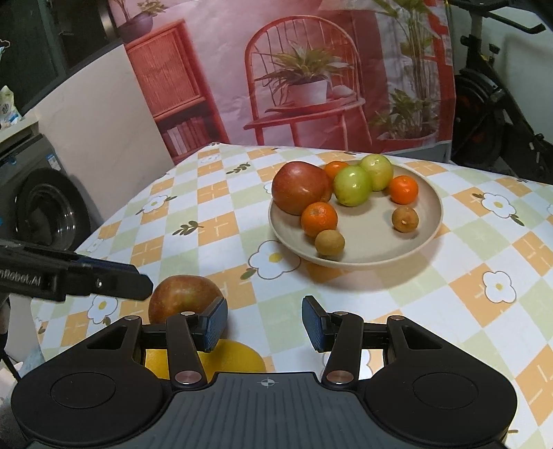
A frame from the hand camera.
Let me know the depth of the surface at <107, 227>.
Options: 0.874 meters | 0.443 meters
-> 0.443 meters
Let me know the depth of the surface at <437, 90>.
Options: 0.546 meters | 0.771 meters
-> 0.771 meters
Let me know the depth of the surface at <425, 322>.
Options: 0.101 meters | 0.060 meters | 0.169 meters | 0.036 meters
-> 0.169 meters
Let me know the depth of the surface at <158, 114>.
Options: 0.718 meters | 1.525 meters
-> 0.718 meters
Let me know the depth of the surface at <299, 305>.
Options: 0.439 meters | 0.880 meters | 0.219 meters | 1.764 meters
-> 0.219 meters
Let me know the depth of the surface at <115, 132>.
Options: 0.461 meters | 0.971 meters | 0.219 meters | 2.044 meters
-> 0.971 meters
